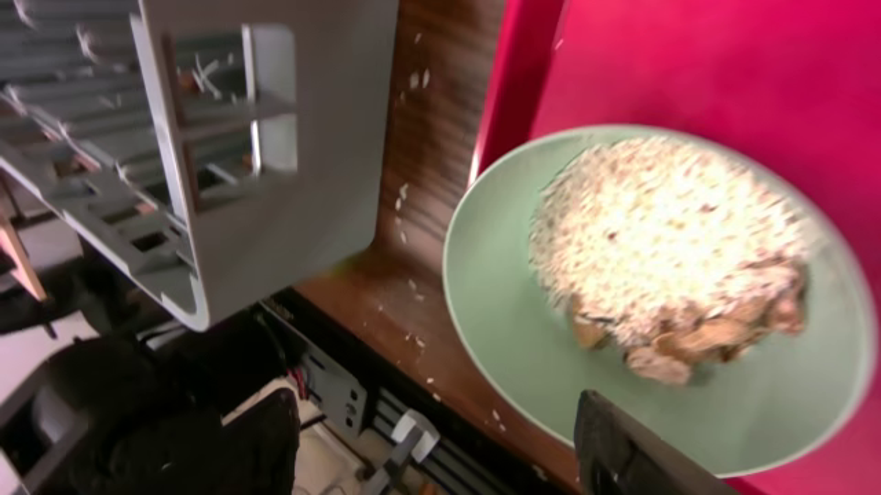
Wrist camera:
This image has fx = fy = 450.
Question: Which side, left or right, should the arm veer to avoid clipping the rice?
Answer: Left

Question: Swiping the rice toward the gripper: right or left, from the camera's view?
Answer: Left

